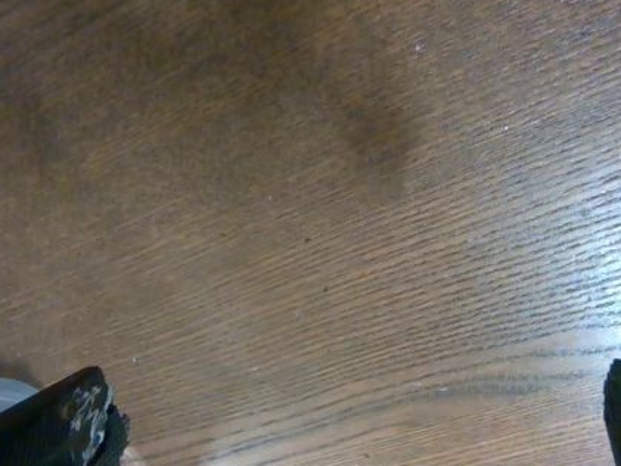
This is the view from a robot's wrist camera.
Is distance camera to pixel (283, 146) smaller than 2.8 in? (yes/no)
no
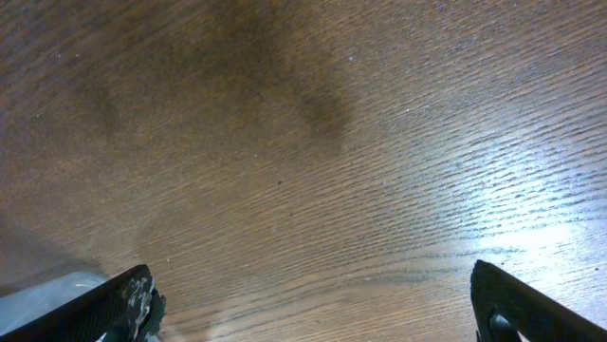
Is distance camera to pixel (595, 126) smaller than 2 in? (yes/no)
no
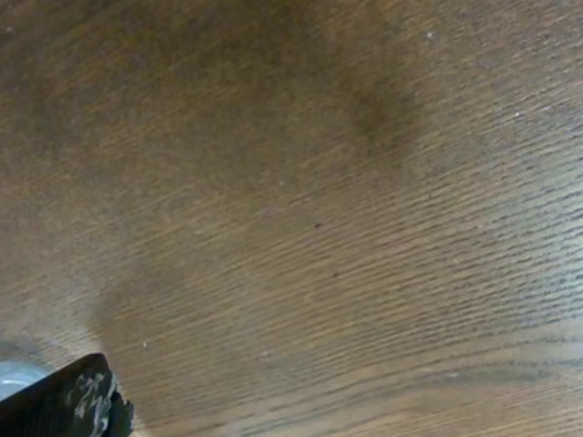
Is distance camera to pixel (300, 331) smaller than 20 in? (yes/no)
yes
